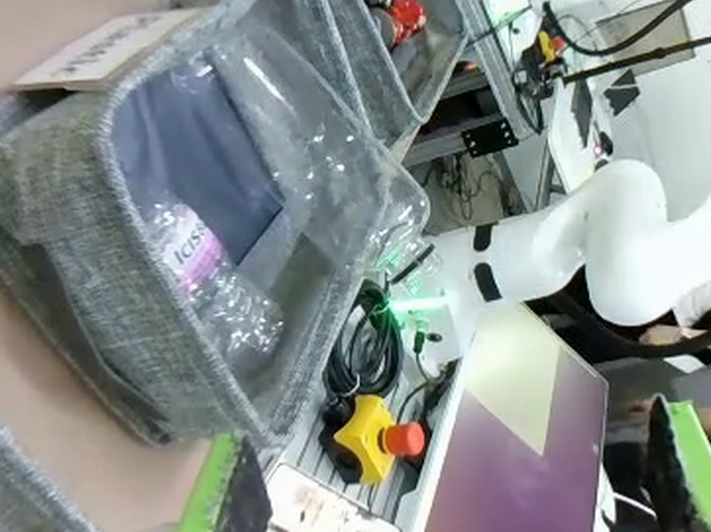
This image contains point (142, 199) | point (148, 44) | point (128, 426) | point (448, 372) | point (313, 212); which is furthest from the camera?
point (448, 372)

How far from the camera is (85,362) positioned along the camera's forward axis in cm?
37.4

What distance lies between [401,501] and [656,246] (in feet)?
1.54

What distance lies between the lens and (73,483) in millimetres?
372

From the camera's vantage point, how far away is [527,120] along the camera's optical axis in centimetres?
204.7

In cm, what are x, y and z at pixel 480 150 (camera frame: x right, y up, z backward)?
(38.9, 36.4, -219.3)

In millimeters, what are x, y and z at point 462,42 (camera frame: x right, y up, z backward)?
(130, 277, -847)

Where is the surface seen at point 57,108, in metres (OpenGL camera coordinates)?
(-0.152, 0.078, -0.336)

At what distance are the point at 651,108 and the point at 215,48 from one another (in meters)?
3.09

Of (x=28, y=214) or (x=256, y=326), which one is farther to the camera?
(x=256, y=326)

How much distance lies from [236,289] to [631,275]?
50.9 centimetres

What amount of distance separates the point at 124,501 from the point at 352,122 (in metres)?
0.34

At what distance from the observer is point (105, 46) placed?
39.8 centimetres

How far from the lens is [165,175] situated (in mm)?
479

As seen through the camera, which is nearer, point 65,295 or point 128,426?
point 65,295

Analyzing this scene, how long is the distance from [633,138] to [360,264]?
3172 millimetres

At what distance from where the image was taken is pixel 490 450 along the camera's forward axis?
1.04 m

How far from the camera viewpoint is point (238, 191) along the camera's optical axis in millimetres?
548

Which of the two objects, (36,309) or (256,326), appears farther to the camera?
(256,326)

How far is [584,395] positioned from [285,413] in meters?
1.04

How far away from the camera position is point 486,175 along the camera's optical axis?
10.626 ft

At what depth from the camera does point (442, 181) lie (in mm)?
2987

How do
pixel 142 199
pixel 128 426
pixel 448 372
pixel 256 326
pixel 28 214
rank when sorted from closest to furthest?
pixel 28 214 < pixel 128 426 < pixel 142 199 < pixel 256 326 < pixel 448 372
